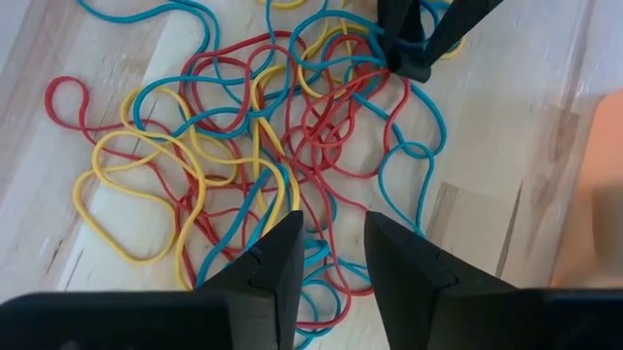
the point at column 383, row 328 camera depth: 16.8cm
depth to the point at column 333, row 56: 17.9cm
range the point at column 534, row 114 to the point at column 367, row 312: 14.7cm
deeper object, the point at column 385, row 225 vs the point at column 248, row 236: the point at column 248, row 236
